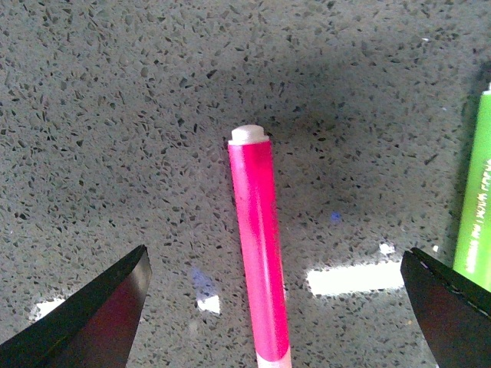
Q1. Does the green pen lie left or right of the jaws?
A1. Right.

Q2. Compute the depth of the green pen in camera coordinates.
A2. About 12 cm.

